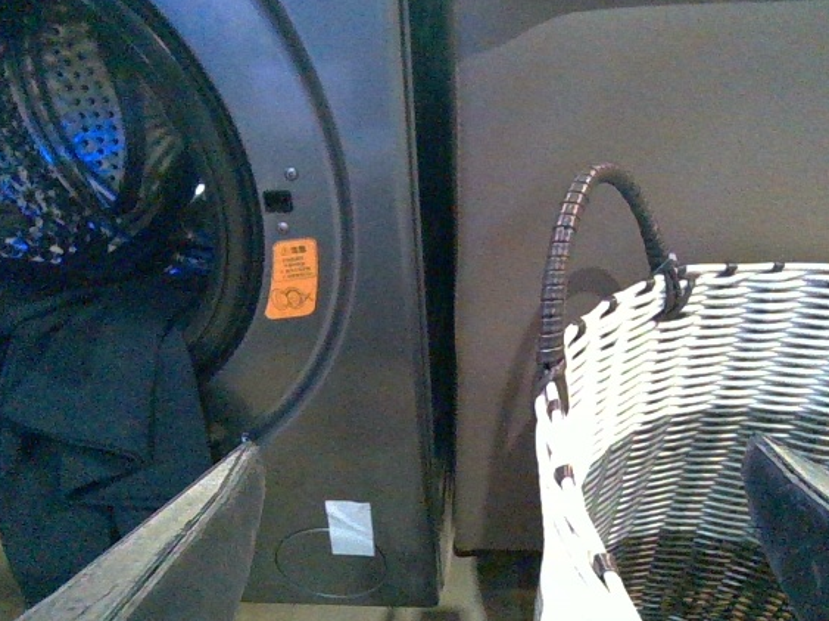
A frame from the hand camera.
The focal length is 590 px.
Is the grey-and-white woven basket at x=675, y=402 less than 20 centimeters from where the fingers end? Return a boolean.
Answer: false
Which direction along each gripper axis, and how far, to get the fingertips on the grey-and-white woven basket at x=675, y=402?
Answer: right: 16.0 centimeters, down: 19.1 centimeters, forward: 26.0 centimeters
